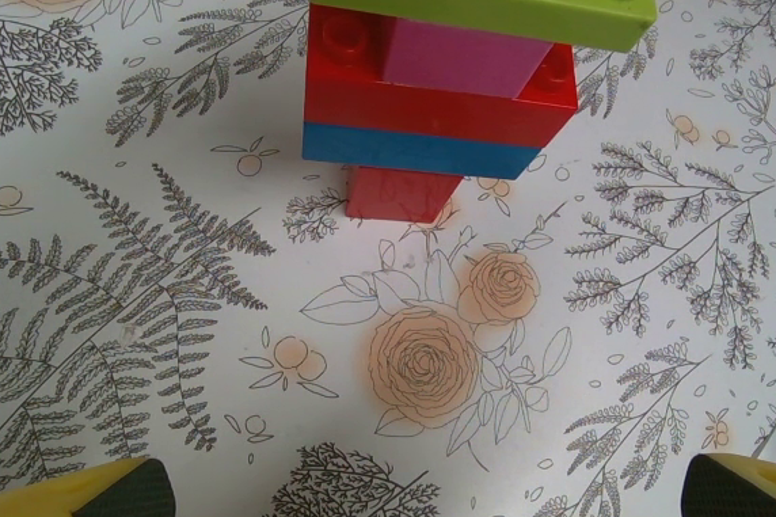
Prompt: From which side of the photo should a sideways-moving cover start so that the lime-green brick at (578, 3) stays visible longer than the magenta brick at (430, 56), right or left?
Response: Left

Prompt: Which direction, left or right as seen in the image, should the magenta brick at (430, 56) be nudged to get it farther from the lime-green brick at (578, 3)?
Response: Left

